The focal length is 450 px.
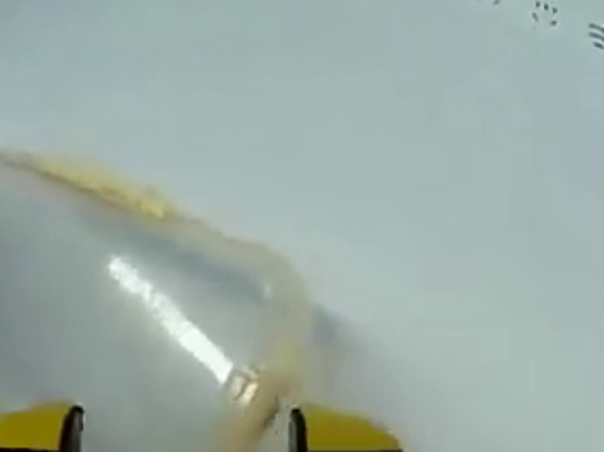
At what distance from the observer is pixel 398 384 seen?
0.177 m

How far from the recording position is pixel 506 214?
7.84 inches

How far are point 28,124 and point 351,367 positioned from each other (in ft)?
0.891

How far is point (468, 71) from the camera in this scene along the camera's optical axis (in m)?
0.234

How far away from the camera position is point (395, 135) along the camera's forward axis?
0.225 metres

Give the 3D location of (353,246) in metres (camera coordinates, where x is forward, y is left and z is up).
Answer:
(0.205, -0.024, -0.009)

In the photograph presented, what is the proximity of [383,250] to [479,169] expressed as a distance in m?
0.064

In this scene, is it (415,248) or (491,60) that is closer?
(415,248)

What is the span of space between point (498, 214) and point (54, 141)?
0.271 m

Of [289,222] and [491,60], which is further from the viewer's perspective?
[491,60]

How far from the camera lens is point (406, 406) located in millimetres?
173

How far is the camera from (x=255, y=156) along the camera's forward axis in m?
0.233

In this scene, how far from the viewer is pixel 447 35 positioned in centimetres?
24.8

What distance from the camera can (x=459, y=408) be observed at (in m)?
0.169

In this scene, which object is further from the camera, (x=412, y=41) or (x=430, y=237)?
(x=412, y=41)

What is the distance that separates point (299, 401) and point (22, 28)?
40.6 centimetres

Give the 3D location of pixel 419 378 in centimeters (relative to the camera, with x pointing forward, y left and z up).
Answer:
(17.7, -5.2, -6.3)

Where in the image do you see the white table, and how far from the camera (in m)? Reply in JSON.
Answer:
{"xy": [515, 180], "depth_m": 0.205}
